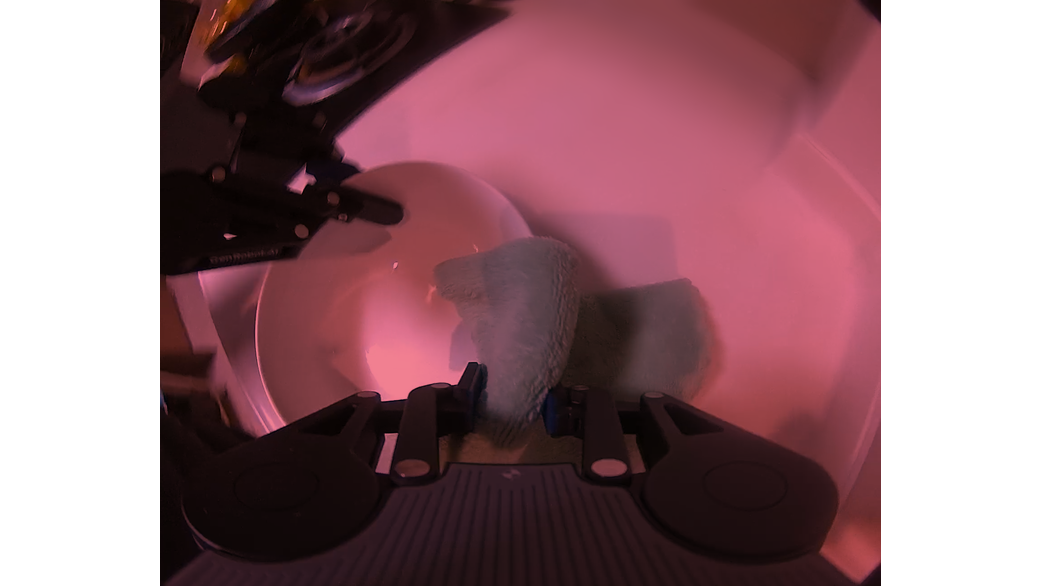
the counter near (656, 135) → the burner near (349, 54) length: 361 mm
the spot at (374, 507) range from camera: 43 mm
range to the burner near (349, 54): 297 mm
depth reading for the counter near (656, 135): 228 mm
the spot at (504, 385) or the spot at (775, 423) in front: the spot at (504, 385)
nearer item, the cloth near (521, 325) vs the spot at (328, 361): the cloth near (521, 325)
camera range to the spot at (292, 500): 39 mm
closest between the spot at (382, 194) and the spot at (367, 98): the spot at (382, 194)
